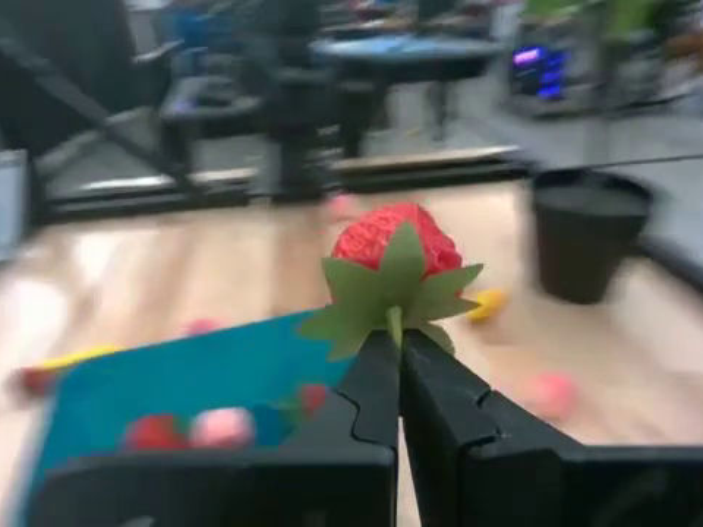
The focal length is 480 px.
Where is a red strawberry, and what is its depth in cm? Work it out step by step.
Location: (154, 434)
Opposite edges: (128, 432), (179, 432)
Apparent size = 179 - 128 = 51 px
Actual size: about 3.0 cm
Depth = focal length * actual size / apparent size = 480 * 3.0 / 51 = 28.2 cm
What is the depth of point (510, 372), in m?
0.372
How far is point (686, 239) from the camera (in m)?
2.324
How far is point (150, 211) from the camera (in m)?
0.684
